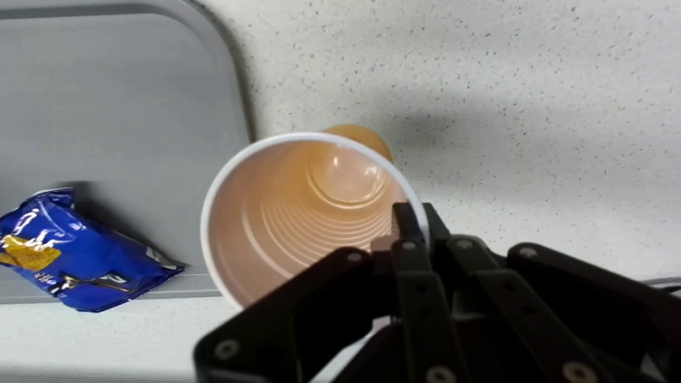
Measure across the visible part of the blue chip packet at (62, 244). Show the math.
Actual span: about 13.0 cm
Opposite edges: (14, 210), (136, 297)
Apparent span = sqrt((136 - 14)^2 + (297 - 210)^2) = 150 px
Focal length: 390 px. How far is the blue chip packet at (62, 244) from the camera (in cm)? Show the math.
Distance from the camera = focal length * actual span / apparent span = 390 * 13.0 / 150 = 33.8 cm
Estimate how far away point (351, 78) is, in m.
0.286
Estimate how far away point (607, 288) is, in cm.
10.2
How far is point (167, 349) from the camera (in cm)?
50.2
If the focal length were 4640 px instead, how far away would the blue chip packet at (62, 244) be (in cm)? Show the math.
Distance from the camera = focal length * actual span / apparent span = 4640 * 13.0 / 150 = 402.1 cm
